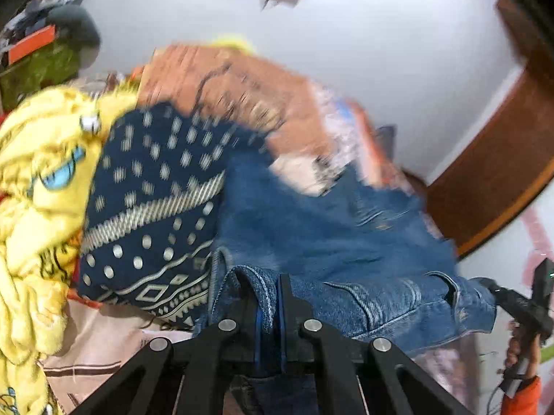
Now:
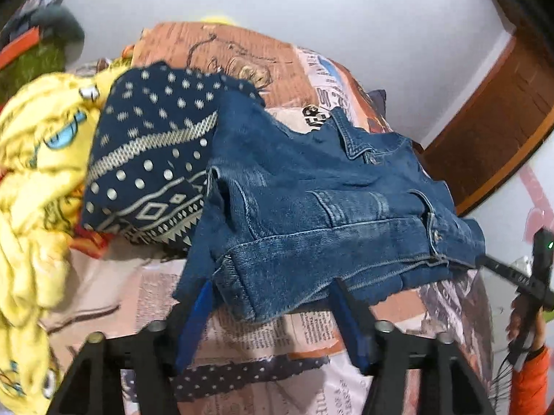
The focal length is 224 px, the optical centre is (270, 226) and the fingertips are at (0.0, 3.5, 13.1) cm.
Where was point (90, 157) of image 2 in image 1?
[85, 218]
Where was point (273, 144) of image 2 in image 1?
[282, 217]
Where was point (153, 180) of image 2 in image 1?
[152, 260]
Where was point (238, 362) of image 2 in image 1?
out of view
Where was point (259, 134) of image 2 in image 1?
[269, 207]
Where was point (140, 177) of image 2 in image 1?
[138, 255]
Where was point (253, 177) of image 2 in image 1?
[263, 260]
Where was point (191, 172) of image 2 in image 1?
[193, 245]
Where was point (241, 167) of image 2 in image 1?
[250, 248]
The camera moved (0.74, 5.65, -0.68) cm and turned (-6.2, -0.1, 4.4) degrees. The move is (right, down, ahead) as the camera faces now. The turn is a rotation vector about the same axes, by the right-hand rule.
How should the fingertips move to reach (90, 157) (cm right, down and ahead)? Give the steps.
Match in image 1: (85, 218)
Lens distortion: too large to triangulate
Estimated depth ≈ 15.6 cm
Right of the camera ≈ -17.5 cm
Down from the camera ≈ -6.7 cm
From the fingertips = (right, down, depth) − fingertips = (-17.5, -6.7, 15.6) − (0.0, 3.5, 13.1) = (-17.5, -10.2, 2.5) cm
Is that point where the fingertips would close? no
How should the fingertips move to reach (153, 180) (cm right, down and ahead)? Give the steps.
Match in image 1: (152, 260)
Lens distortion: too large to triangulate
Estimated depth ≈ 17.1 cm
Right of the camera ≈ -10.1 cm
Down from the camera ≈ -3.9 cm
From the fingertips = (right, down, depth) − fingertips = (-10.1, -3.9, 17.1) − (0.0, 3.5, 13.1) = (-10.1, -7.4, 4.0) cm
Is that point where the fingertips would close? no
